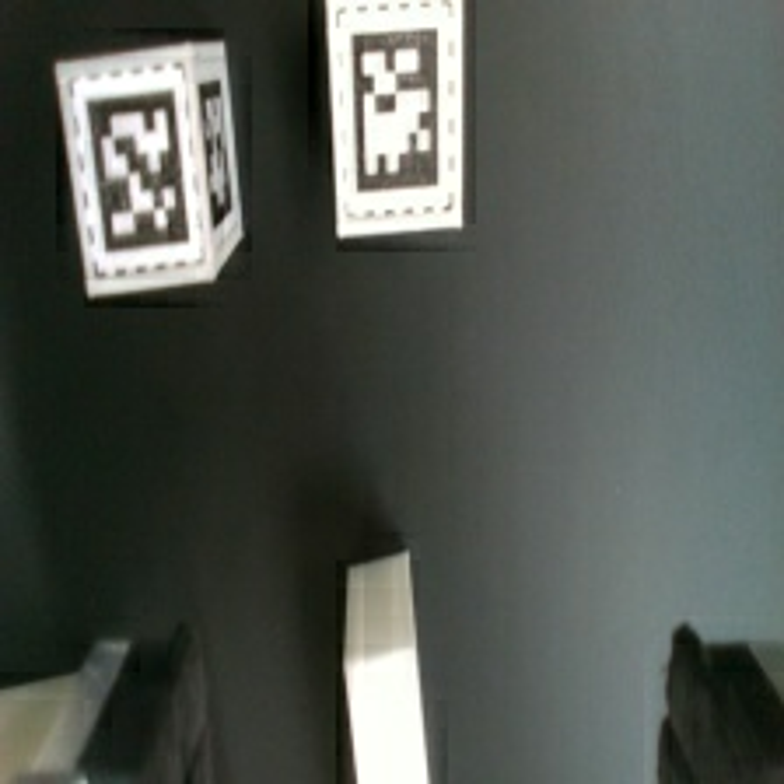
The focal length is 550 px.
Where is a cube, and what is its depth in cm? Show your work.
Pixel: (148, 131)
Opposite edges: (71, 180), (234, 157)
Size in pixels = √((234 - 71)² + (180 - 157)²) = 165 px
Actual size ≈ 4.0 cm
Distance = focal length × actual size / size in pixels = 550 × 4.0 / 165 = 13.3 cm
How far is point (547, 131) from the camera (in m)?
0.162
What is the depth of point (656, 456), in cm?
18.3
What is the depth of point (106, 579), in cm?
18.2
